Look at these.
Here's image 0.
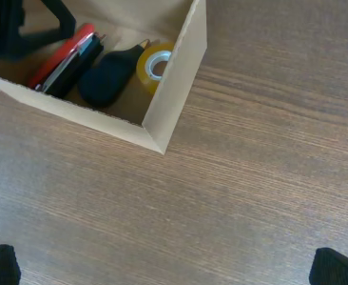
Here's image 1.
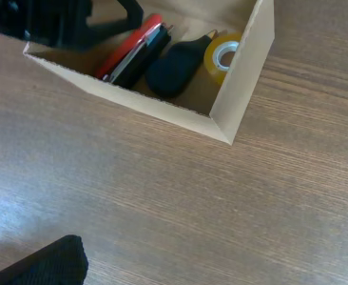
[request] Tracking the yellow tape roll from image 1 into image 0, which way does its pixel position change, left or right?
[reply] Left
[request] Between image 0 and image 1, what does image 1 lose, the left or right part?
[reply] Right
